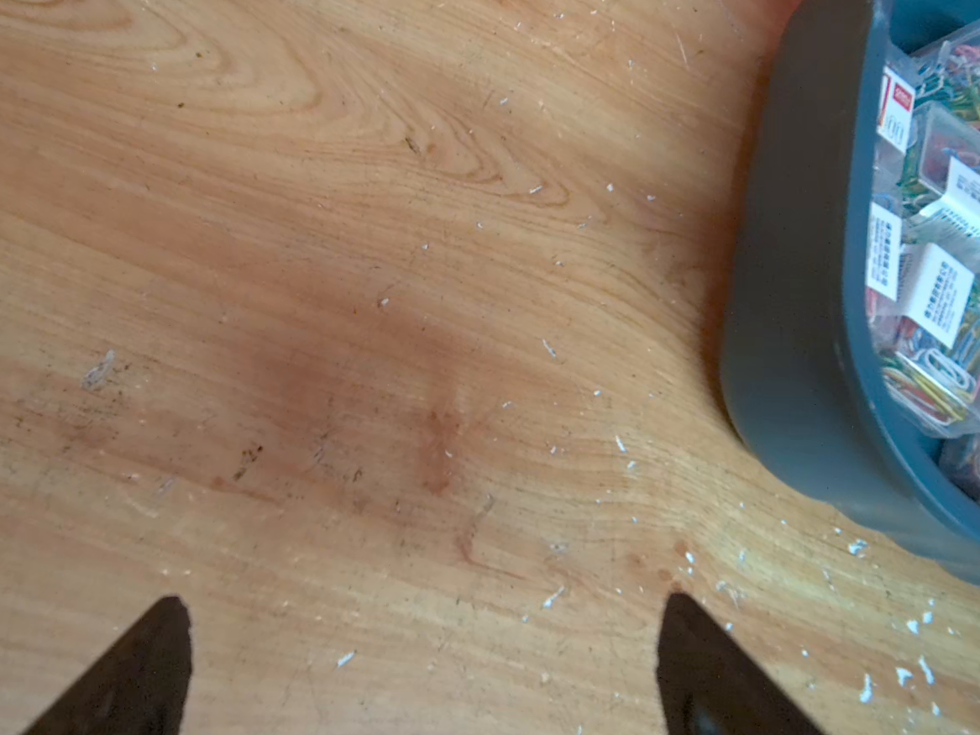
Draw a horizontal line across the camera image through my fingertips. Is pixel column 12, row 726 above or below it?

below

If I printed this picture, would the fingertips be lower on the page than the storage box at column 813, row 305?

yes

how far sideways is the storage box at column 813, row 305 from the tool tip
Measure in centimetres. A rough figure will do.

right by 11 centimetres

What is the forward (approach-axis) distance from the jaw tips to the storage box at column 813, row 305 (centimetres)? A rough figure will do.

~8 centimetres

